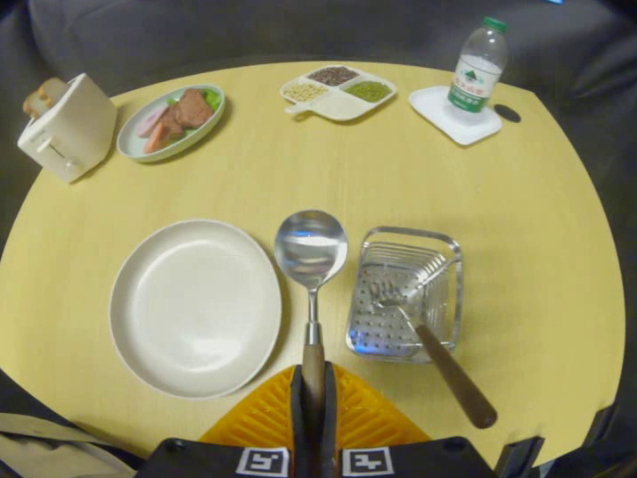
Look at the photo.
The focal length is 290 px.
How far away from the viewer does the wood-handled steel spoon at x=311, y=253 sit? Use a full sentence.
The range from the camera to the wood-handled steel spoon at x=311, y=253 is 163 mm.

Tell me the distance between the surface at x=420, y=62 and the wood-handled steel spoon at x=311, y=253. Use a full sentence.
Between the surface at x=420, y=62 and the wood-handled steel spoon at x=311, y=253, the distance is 662 mm.

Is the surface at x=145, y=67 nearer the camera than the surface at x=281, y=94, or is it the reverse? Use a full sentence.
Checking the surface at x=145, y=67 against the surface at x=281, y=94, the one with less depth is the surface at x=281, y=94.

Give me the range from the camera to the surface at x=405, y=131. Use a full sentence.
The z-distance from the camera to the surface at x=405, y=131 is 396 mm.

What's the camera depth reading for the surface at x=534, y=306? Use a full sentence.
The range from the camera to the surface at x=534, y=306 is 264 mm.

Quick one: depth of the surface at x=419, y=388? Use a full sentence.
In this image, the depth of the surface at x=419, y=388 is roughly 237 mm.

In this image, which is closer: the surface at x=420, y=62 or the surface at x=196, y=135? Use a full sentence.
In the depth comparison of the surface at x=420, y=62 and the surface at x=196, y=135, the closer one is the surface at x=196, y=135.

